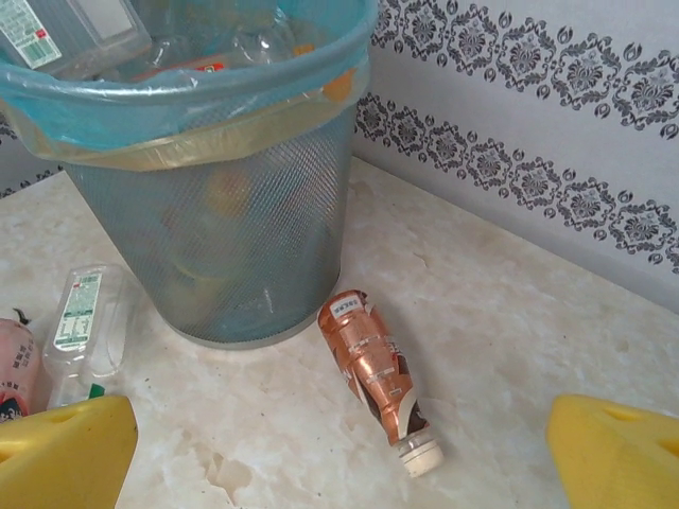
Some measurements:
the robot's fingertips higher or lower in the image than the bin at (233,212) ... Lower
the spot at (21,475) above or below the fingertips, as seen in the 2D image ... Below
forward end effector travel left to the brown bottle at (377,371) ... 8 inches
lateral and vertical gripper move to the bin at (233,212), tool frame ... Left 3 inches, down 1 inch
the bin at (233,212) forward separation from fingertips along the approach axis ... 8 inches
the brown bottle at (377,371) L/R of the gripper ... Right
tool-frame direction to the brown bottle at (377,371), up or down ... Down
